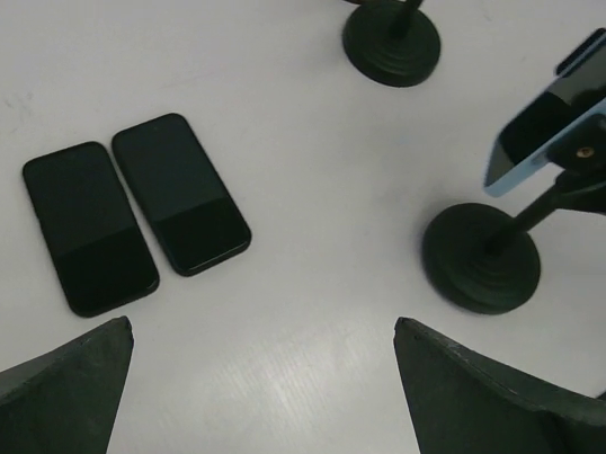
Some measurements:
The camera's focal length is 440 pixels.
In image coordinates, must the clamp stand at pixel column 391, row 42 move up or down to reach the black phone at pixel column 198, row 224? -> down
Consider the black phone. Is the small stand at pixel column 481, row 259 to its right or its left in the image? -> right
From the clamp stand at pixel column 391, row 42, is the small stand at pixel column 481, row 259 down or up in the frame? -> down
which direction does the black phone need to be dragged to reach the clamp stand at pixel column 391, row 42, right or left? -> right
